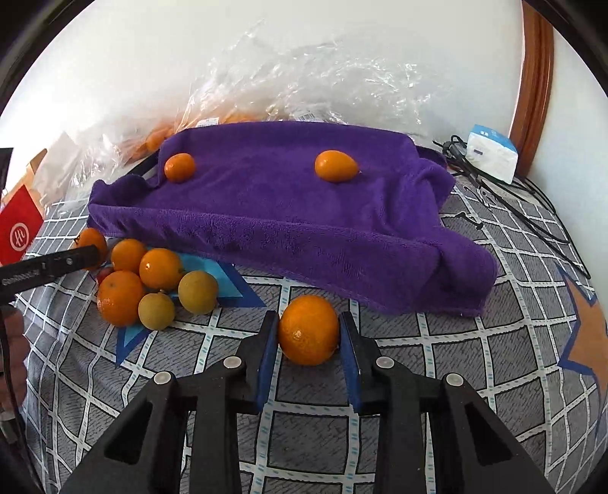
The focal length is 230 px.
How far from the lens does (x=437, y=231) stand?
12.4 cm

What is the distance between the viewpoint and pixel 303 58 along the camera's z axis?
28.9 centimetres

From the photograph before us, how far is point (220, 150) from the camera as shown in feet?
0.94

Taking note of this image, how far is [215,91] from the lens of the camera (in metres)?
0.32

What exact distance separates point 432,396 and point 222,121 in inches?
15.98

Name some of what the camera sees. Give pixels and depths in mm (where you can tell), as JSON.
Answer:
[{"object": "purple towel", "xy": [288, 205], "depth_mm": 195}, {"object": "red package", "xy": [18, 228]}]

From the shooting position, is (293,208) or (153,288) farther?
(293,208)

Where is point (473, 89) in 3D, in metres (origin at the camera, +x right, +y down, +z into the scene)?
(0.333, -0.341, 0.288)

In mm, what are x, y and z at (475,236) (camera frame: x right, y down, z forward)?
(145, -19, 165)

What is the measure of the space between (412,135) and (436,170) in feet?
0.64

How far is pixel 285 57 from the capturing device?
0.938 ft

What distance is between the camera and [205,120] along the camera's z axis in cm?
32.1

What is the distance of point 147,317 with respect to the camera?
115 mm

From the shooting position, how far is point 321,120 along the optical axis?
0.950 feet

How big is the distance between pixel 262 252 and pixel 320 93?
30.7cm

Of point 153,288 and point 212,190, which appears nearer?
point 153,288

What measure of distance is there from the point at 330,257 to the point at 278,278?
0.132ft
